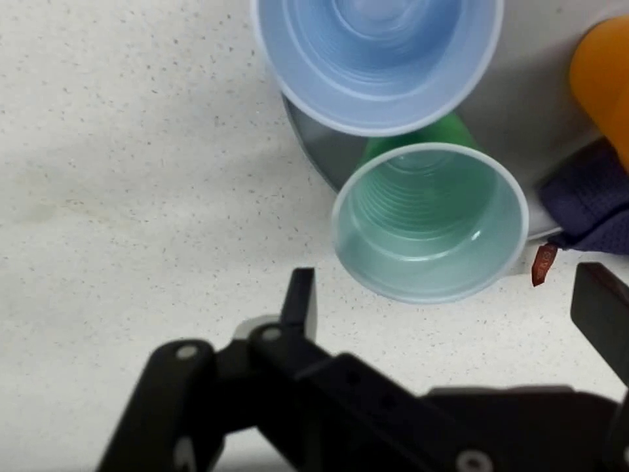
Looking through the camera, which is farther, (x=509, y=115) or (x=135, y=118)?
(x=135, y=118)

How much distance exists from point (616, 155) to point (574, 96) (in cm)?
4.8

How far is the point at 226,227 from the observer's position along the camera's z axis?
382mm

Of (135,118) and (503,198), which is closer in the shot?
(503,198)

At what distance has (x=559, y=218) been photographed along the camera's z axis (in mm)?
324

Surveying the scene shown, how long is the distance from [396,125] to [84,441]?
54.6 cm

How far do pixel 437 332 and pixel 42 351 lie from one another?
0.376 metres

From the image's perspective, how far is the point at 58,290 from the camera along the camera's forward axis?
0.437 m

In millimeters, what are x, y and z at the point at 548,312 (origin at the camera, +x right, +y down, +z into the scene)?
(202, 66, 398)

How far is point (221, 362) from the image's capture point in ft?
0.377

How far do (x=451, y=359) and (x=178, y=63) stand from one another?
0.337 meters

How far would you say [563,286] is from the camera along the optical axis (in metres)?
0.381

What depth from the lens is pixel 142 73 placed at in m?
0.321

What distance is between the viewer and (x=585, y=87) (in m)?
0.257

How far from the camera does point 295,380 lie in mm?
95

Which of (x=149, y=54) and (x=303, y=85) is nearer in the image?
(x=303, y=85)

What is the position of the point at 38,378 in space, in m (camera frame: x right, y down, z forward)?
(-0.276, 0.143, 0.508)

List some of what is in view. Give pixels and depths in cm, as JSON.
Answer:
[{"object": "brown tag", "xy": [544, 264], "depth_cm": 34.0}]
